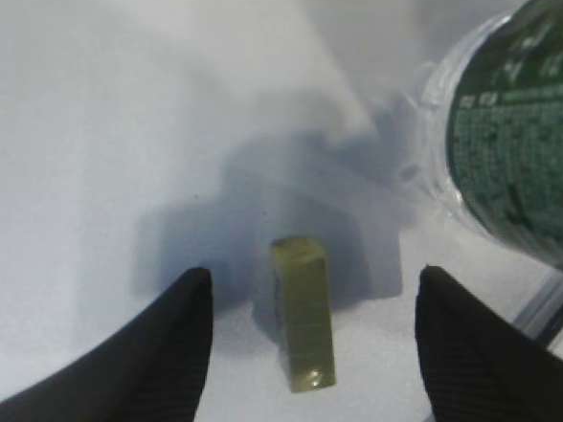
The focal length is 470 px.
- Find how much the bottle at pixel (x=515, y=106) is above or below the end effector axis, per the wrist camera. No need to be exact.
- up 6 cm
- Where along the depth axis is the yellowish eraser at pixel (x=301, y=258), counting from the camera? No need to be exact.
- approximately 11 cm
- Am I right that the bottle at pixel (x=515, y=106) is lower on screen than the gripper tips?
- no
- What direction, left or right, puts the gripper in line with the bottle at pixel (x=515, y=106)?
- right
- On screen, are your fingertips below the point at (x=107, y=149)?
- yes
